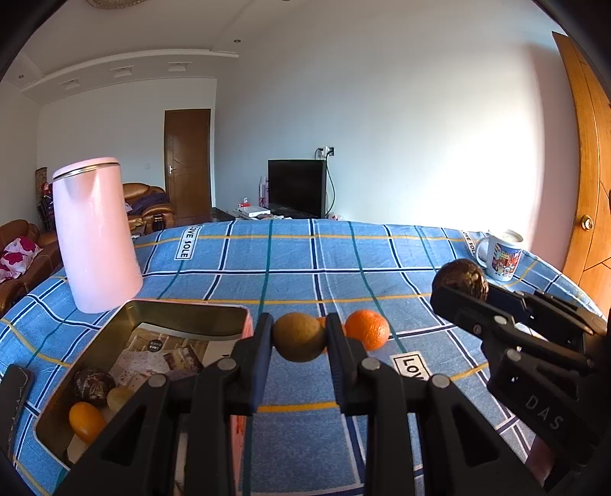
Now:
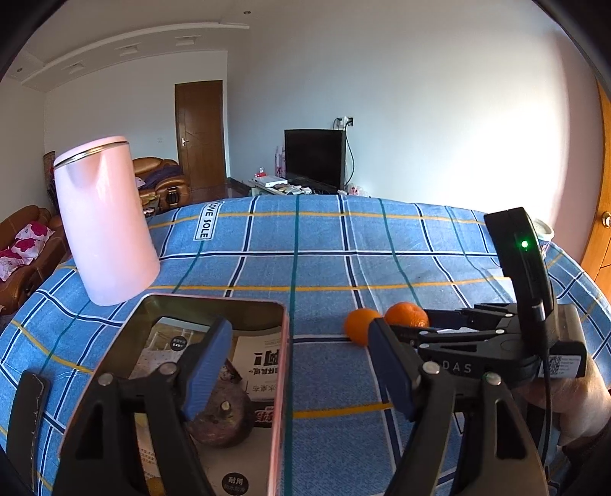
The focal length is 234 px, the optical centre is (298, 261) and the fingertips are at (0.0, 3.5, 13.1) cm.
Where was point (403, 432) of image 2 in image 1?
[362, 428]
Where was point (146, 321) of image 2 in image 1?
[127, 325]
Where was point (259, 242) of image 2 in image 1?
[234, 262]
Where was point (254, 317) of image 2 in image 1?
[223, 323]
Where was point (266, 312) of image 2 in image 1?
[234, 319]
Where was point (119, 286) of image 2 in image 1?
[105, 295]
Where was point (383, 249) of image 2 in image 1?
[351, 267]
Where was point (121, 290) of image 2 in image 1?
[106, 299]
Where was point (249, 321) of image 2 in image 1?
[219, 327]
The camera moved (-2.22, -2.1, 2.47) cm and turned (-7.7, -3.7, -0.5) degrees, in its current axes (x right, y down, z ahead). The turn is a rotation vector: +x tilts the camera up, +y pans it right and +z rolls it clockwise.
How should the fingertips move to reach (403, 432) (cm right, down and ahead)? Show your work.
Match in image 1: (362, 428)
Lens distortion: too large to triangulate
Estimated depth ≈ 12.9 cm
Right of the camera ≈ 8.0 cm
Down from the camera ≈ 13.1 cm
Offset = (right, down, depth) - fingertips = (8.0, 13.1, 12.9) - (0.0, 3.5, 13.1) = (8.0, 9.6, -0.2) cm
Is that point where the fingertips would close? no
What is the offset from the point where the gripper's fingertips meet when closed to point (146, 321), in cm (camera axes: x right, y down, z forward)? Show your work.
Match in image 1: (127, 325)
Lens distortion: too large to triangulate
Estimated depth ≈ 19.9 cm
Right of the camera ≈ -15.8 cm
Down from the camera ≈ 6.2 cm
Offset = (right, down, depth) - fingertips = (-15.8, 6.2, 19.9) - (0.0, 3.5, 13.1) = (-15.8, 2.7, 6.8) cm
Is that point where the fingertips would close? no
